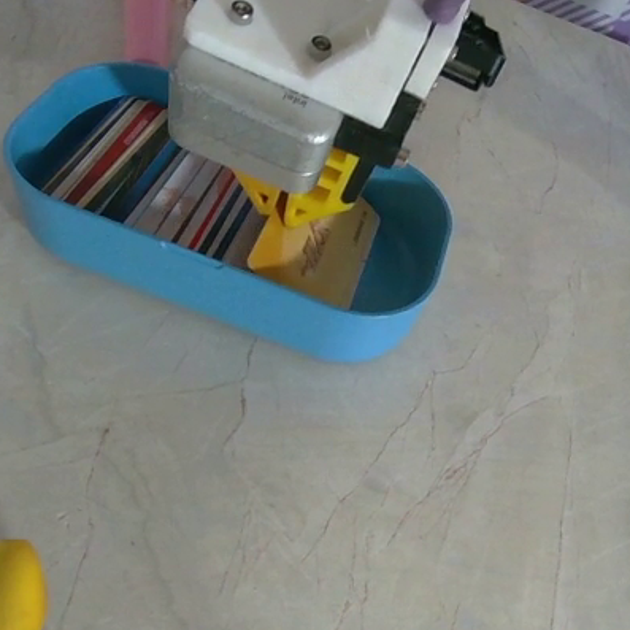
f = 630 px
Which direction, right or left, would you tug the blue tray seen at 413,237 to get it farther from the middle of the image?
right
In standard image coordinates, is the x value of the blue tray seen at 413,237 less than half the image width?
no
